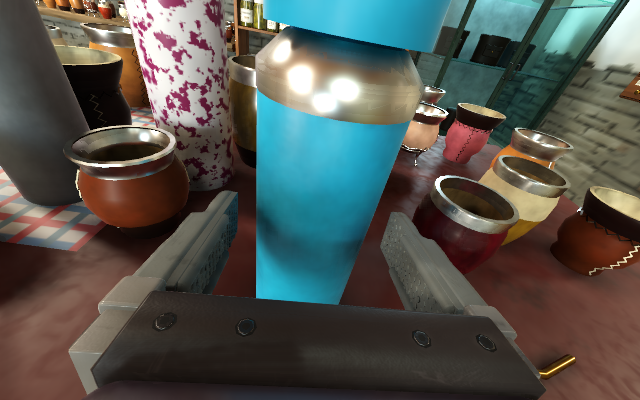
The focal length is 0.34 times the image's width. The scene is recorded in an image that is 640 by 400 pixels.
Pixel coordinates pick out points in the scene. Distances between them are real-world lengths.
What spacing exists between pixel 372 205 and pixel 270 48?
0.292 ft

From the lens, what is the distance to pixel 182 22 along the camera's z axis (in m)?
0.24

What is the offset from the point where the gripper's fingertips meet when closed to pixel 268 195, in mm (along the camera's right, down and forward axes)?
(-24, -16, -25)

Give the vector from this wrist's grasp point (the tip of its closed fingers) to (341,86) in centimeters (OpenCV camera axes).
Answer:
(1.1, -5.4, -6.9)

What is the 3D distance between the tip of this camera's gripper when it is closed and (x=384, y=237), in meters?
0.05

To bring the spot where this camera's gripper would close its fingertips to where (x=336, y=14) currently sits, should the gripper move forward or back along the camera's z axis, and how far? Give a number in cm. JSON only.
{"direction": "back", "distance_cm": 7.8}

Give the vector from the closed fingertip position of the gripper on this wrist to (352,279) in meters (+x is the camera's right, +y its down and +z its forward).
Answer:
(0.043, 0.082, 0.134)

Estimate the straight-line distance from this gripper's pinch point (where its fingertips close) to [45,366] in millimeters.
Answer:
234

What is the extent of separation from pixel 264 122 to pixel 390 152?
0.197 feet

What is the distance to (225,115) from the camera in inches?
13.11

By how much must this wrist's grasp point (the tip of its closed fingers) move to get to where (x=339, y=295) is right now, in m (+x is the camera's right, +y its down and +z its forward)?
(0.019, 0.063, 0.038)

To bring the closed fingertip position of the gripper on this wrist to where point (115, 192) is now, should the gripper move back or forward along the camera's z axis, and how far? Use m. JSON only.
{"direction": "forward", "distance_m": 0.073}

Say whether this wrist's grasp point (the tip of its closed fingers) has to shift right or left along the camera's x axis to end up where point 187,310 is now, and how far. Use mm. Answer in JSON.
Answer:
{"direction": "left", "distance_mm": 28}

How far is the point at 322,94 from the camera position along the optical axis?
0.09 metres

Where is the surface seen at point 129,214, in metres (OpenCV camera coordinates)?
(-0.191, 0.015, 0.239)

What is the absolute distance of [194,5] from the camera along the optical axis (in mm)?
242

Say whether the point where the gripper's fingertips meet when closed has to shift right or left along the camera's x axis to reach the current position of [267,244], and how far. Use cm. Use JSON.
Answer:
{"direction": "left", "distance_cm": 2.9}

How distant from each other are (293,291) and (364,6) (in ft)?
0.51

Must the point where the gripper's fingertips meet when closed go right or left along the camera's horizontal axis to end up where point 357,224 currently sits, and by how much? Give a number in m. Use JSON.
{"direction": "right", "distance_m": 0.025}

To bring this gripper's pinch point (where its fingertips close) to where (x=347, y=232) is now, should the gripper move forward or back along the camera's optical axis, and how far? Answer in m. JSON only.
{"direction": "back", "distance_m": 0.019}
